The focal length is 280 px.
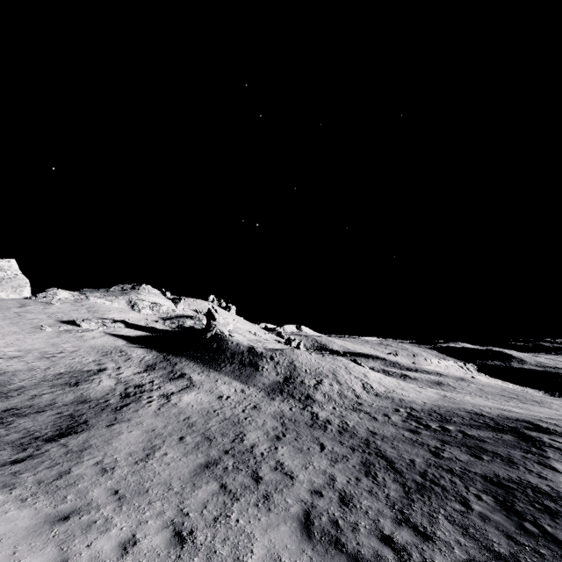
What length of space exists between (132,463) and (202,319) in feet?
127

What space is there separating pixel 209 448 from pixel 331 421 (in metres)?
7.25

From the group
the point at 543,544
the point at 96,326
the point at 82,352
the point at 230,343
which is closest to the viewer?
the point at 543,544

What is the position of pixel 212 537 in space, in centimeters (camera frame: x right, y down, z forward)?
(-156, 581, 636)

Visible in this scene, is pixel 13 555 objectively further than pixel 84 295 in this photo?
No

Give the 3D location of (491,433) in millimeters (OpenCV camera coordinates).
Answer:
(10554, 7646, 14102)

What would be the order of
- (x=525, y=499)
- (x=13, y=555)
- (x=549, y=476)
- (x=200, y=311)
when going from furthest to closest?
(x=200, y=311) > (x=549, y=476) > (x=525, y=499) > (x=13, y=555)

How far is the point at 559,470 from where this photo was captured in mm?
10086

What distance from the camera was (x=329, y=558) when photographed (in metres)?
6.07

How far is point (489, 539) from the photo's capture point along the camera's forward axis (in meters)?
6.85

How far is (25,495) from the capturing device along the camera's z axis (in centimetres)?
720

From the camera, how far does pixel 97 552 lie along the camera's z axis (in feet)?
18.6

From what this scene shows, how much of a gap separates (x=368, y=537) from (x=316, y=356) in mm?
26684

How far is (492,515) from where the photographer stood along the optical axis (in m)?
7.71

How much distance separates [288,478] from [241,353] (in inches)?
760

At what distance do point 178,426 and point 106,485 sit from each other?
519 cm

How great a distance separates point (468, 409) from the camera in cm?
1947

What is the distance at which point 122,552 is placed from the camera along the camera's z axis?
5.72 m

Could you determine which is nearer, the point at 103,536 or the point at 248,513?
the point at 103,536

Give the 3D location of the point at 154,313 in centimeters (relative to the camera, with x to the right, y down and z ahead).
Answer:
(-2106, 550, 4697)

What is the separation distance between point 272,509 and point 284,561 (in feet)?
5.70

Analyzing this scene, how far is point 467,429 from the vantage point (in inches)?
579
